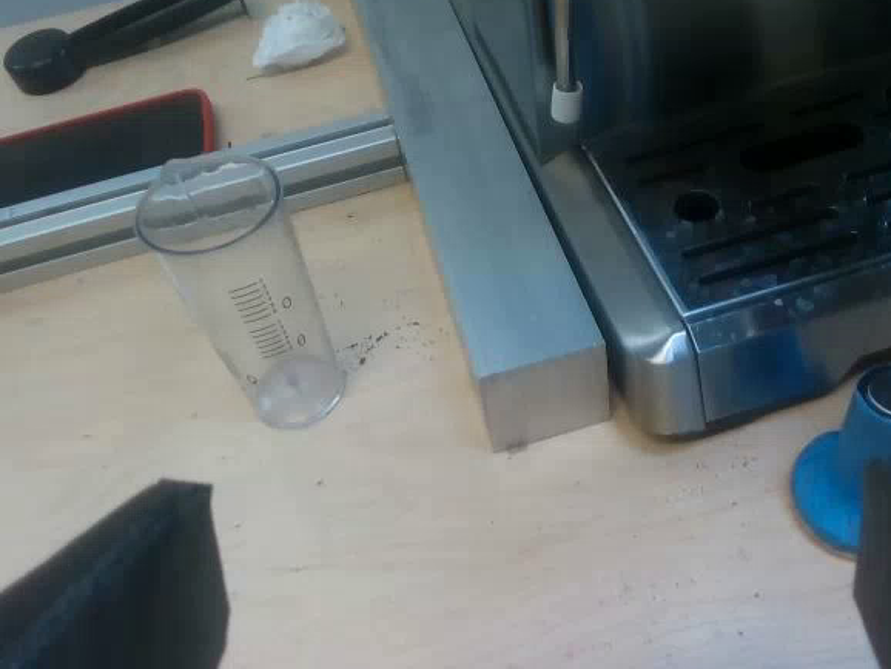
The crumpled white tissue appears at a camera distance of 58 cm.
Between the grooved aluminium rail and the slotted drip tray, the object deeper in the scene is the grooved aluminium rail.
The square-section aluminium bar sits 40 cm from the camera.
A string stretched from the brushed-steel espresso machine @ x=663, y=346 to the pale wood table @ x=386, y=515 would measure 13 cm.
